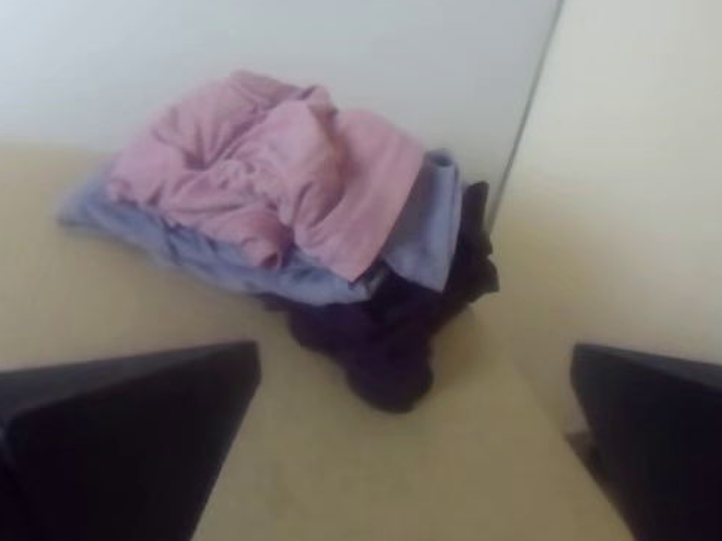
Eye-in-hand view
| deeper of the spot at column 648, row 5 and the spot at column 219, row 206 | The spot at column 648, row 5. |
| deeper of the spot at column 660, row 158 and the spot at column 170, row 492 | The spot at column 660, row 158. |
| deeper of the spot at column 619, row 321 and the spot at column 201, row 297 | The spot at column 619, row 321. |
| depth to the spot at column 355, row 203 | 29.1 centimetres. |
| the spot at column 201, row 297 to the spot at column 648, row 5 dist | 85.8 centimetres. |
